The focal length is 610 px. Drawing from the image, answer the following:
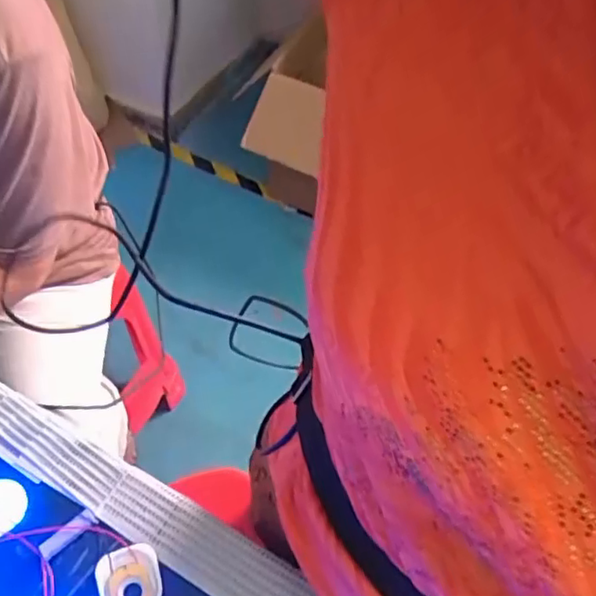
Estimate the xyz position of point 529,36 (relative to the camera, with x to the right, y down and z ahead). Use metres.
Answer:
(0.073, -0.083, 0.200)

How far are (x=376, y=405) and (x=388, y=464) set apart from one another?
4.6 centimetres

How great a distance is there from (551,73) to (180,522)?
1.496 feet

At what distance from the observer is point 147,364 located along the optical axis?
1178 millimetres

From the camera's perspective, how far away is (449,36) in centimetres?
21.8

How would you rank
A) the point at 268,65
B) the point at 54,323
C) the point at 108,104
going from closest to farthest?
the point at 54,323 → the point at 268,65 → the point at 108,104

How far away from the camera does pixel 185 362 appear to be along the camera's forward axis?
1.36m

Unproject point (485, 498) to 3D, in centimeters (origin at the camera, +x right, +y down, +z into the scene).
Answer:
(6.9, 7.5, 23.2)

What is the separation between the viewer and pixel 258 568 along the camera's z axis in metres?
0.51

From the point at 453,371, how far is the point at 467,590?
146 millimetres

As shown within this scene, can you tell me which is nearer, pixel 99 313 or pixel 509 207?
pixel 509 207

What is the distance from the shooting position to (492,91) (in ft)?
0.68

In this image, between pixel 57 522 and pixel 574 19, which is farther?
pixel 57 522

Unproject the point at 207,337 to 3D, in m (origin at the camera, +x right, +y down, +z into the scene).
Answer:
(-0.205, 0.088, 1.367)

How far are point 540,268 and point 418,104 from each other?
0.07 metres

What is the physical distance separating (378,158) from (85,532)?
43.4 cm

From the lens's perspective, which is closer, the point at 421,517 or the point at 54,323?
the point at 421,517

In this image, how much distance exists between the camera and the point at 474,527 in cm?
24.1

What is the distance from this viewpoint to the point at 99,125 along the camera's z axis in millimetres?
2020

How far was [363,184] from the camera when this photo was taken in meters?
0.23

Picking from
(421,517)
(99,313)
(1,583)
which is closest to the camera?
(421,517)

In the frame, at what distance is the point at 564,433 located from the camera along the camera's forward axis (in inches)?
8.44

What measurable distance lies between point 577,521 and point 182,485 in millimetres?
690
